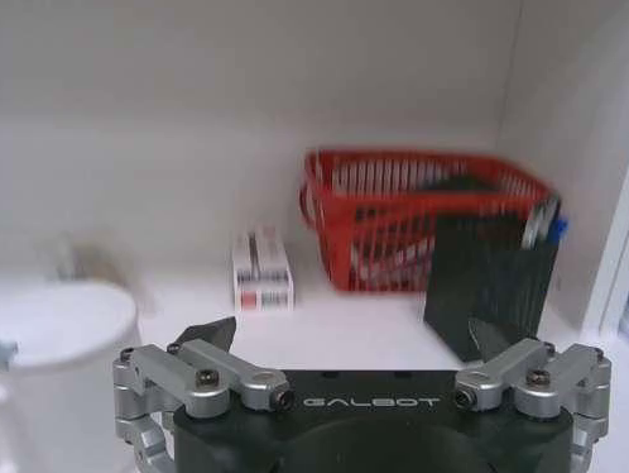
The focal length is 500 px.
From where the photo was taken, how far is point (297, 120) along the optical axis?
59.1 centimetres

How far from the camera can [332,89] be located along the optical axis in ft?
1.899

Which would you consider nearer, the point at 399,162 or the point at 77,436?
the point at 77,436

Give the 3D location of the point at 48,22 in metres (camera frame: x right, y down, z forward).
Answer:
(-0.285, -0.230, 0.524)

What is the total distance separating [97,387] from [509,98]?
54.1 cm

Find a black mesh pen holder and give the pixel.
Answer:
(491,280)

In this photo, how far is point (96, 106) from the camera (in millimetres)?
564

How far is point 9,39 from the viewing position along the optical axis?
52.8 cm

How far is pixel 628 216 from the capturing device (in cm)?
41.7

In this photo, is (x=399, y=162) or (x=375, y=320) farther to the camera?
(x=399, y=162)

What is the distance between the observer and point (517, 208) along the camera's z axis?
459 mm

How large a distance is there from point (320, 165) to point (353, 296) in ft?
0.475

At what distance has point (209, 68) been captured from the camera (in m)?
0.557

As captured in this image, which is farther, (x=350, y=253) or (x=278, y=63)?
(x=278, y=63)

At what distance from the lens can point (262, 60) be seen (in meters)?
0.558

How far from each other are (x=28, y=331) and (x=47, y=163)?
1.235 ft

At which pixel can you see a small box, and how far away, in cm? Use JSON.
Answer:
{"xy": [264, 270], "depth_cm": 50.5}

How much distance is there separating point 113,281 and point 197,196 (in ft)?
0.541

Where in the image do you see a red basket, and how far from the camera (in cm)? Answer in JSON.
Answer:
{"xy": [418, 216], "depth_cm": 45.9}

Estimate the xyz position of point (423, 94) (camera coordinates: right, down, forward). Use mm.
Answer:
(133, -174, 591)
